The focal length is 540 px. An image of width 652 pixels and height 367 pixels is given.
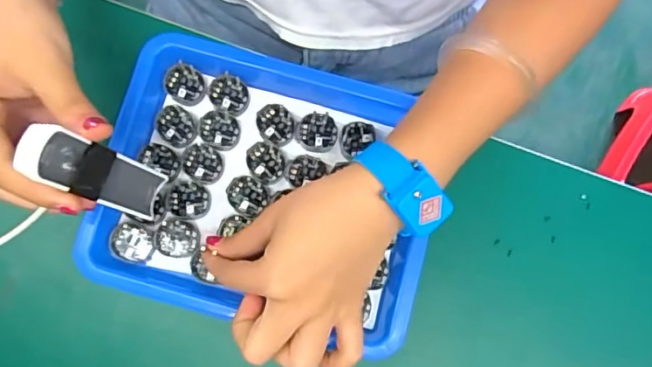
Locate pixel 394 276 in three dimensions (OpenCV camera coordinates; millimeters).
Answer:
(46, 62, 365)

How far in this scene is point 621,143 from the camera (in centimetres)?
100.2

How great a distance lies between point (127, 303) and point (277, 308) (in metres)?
0.122

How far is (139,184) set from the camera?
29.7 centimetres

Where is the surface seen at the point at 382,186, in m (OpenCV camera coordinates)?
(0.030, 0.002, 0.295)

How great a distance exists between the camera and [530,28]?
31.9 cm

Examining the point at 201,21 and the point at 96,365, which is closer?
the point at 96,365

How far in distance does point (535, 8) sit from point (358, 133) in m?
0.133

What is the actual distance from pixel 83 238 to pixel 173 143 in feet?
0.279

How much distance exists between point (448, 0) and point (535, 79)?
156 millimetres

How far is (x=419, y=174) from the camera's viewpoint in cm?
29.2

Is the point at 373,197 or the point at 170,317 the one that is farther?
the point at 170,317

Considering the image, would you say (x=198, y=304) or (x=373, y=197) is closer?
(x=373, y=197)

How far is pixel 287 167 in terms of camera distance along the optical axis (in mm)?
373

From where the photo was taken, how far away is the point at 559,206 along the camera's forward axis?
1.268 feet

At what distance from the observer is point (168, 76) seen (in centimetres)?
37.7

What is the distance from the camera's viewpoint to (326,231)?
0.292m

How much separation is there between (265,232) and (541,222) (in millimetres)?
198

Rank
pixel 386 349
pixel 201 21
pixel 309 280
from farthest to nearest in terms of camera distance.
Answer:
1. pixel 201 21
2. pixel 386 349
3. pixel 309 280

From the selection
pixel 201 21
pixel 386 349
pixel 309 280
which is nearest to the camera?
pixel 309 280

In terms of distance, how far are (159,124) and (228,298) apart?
5.06 inches

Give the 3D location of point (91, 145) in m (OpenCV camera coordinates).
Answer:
(-0.114, -0.018, 0.260)

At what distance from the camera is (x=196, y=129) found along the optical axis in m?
0.373
